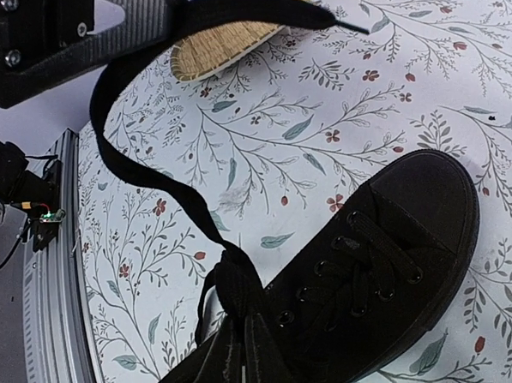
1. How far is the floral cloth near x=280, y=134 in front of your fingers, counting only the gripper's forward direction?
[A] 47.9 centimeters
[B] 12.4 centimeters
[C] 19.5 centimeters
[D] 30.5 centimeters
C
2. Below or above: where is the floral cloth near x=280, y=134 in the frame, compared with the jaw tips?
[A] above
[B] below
A
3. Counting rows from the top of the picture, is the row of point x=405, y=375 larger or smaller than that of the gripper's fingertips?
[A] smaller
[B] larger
B
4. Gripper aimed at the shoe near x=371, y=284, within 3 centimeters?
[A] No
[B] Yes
A
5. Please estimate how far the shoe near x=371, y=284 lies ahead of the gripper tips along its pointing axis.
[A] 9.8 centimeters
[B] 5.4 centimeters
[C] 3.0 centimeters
C
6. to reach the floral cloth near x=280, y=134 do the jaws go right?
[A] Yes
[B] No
A
